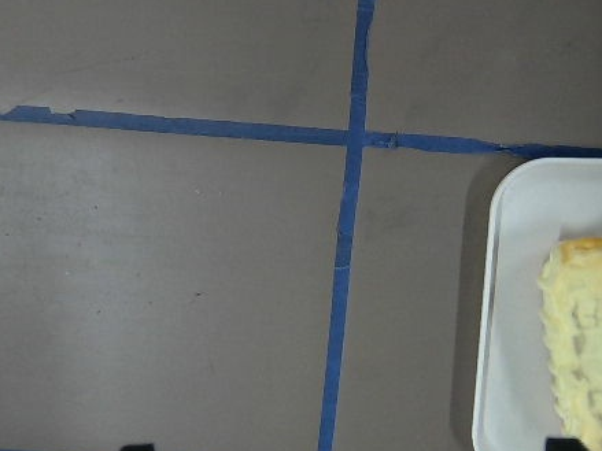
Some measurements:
Estimate the camera's range to the surface at <418, 391>.

~433 millimetres

I need to know which is nearer the camera, the surface at <126, 3> or the surface at <232, 432>.

the surface at <126, 3>

Let me know the depth of the surface at <158, 291>.

~419 millimetres

How far away from the viewer does the surface at <399, 163> sit?

~401 millimetres

If I'm looking through this camera, how far away is the surface at <36, 358>?

~430 millimetres

